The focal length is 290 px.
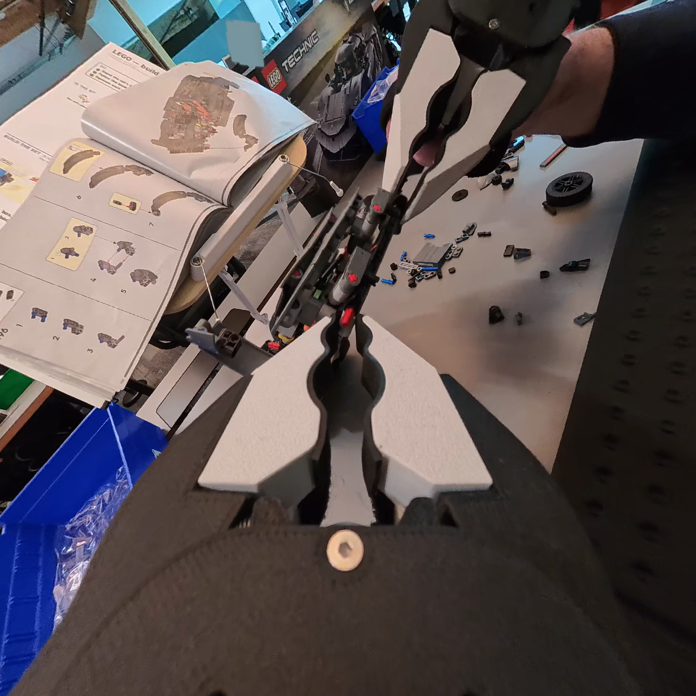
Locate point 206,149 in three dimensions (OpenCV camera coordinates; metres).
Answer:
(-0.178, -0.250, 0.368)

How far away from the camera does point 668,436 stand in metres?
0.180

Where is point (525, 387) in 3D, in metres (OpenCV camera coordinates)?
(0.155, 0.035, 0.256)

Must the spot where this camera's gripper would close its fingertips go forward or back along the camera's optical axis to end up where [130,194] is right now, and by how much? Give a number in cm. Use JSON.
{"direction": "forward", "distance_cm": 17.9}

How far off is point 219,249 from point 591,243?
1.335 ft

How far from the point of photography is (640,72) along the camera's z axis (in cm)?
21.8

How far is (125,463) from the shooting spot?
1.054ft

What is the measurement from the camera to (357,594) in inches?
1.74

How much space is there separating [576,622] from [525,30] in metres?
0.259

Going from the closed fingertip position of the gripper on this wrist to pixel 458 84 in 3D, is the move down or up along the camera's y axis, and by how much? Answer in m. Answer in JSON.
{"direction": "up", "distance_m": 0.155}

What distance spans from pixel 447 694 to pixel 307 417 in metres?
0.054

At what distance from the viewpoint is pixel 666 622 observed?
145 mm

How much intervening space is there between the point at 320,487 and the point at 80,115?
549 mm

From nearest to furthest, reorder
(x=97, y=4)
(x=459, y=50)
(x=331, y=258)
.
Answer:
(x=331, y=258), (x=459, y=50), (x=97, y=4)

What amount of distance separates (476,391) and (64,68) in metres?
7.753

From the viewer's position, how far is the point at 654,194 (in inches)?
10.64

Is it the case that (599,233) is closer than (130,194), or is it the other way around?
(599,233)

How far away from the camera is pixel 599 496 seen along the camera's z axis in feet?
0.596

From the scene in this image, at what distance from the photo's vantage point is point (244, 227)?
1.237ft

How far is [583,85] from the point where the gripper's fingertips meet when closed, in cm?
26.3

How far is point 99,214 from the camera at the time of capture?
327 mm

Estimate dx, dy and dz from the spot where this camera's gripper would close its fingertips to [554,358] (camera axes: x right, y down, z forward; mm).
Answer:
(181, 25, 105)

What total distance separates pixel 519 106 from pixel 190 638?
253 millimetres

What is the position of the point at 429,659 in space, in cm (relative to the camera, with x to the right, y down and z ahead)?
(1.1, 4.1, 3.9)

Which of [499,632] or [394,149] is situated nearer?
[499,632]

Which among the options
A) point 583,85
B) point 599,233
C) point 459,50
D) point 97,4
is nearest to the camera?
point 459,50

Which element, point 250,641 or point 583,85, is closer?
point 250,641
